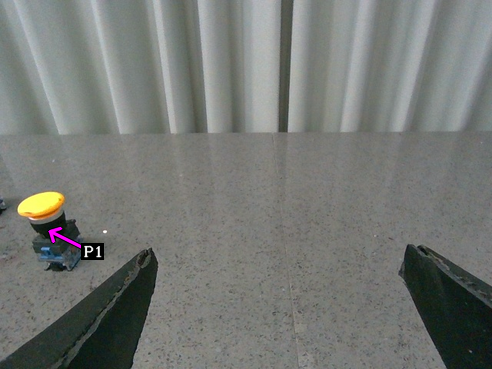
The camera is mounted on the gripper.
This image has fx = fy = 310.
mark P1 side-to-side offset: 198mm left
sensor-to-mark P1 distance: 294mm
